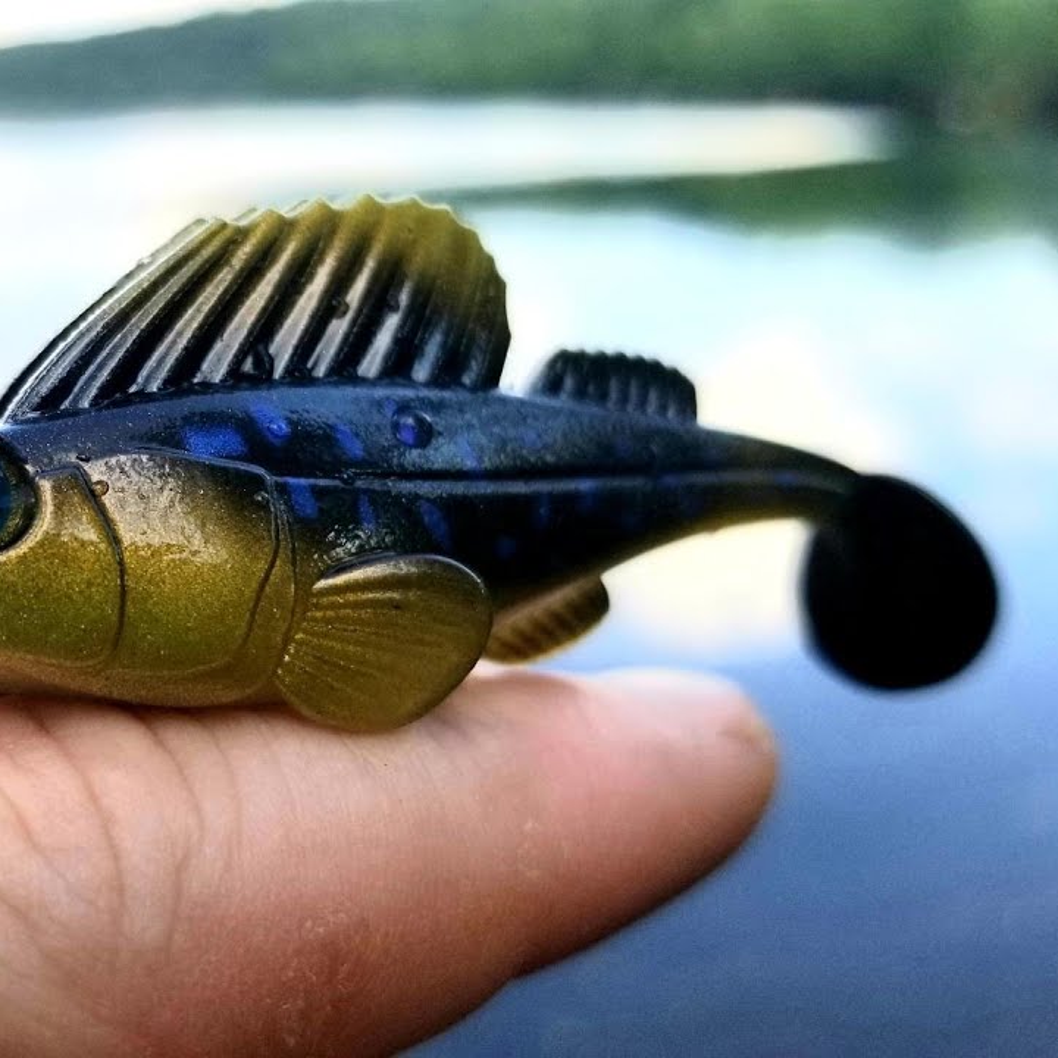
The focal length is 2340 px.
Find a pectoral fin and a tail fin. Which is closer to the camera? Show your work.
Pectoral fin: pixel (385, 641), depth ≈ 12.1 cm
Tail fin: pixel (898, 588), depth ≈ 15.1 cm
Depths: 12.1 < 15.1
Closer: pectoral fin
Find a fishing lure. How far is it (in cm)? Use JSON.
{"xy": [319, 490], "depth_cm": 12.2}
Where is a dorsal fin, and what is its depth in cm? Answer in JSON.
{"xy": [282, 307], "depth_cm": 12.8}
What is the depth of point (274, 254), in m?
0.128
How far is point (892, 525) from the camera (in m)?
0.150
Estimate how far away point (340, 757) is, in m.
0.121
